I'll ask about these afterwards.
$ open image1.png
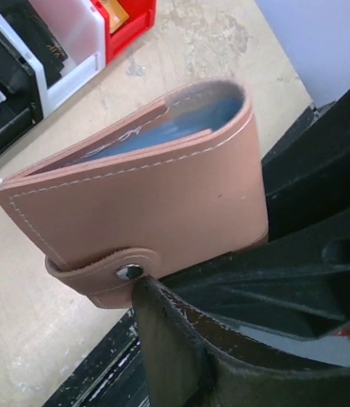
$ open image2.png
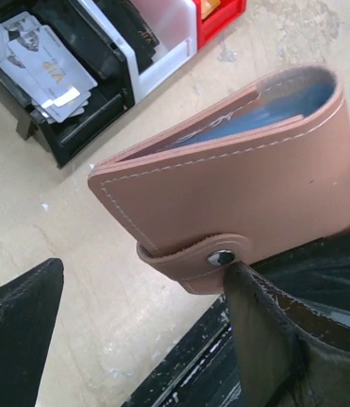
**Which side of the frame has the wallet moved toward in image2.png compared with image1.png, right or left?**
Right

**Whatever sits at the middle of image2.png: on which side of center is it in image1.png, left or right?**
Left

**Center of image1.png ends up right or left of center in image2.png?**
Right

